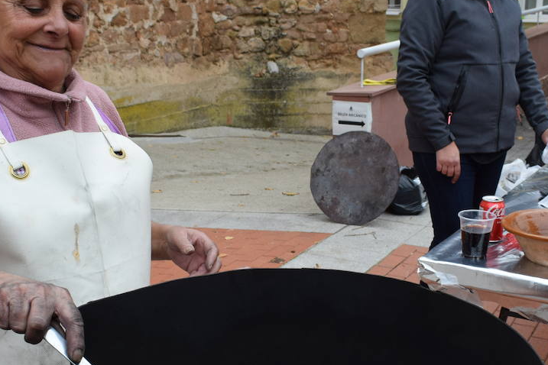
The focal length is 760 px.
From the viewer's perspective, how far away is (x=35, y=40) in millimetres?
1638

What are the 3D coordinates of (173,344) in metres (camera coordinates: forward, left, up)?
(1.83, 0.24, -0.40)

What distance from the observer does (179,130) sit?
1070cm

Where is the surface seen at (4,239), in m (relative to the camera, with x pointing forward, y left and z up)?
(1.58, 0.56, -0.12)

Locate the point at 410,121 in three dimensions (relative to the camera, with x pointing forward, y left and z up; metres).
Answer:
(3.63, -0.65, 0.29)

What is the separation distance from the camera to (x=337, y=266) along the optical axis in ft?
16.0

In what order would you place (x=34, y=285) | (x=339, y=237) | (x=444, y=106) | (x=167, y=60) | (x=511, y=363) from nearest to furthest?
(x=34, y=285) < (x=511, y=363) < (x=444, y=106) < (x=339, y=237) < (x=167, y=60)

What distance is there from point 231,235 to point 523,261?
11.2ft

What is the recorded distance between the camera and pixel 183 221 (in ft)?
19.6

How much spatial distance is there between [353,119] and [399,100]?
75 centimetres

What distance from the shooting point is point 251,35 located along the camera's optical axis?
11325 mm

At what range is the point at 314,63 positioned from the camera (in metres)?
11.2

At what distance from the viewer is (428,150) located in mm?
3592

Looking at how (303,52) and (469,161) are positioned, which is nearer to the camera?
(469,161)

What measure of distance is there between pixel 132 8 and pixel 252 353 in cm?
820

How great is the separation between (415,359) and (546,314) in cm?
73

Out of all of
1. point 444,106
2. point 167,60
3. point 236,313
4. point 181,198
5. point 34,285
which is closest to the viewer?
point 34,285

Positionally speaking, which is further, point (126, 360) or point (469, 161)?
point (469, 161)

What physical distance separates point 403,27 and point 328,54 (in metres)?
7.62

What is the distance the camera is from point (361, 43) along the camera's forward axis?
1074cm

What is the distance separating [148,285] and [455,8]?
2211 millimetres

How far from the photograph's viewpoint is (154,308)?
177cm

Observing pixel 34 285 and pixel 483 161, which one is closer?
pixel 34 285
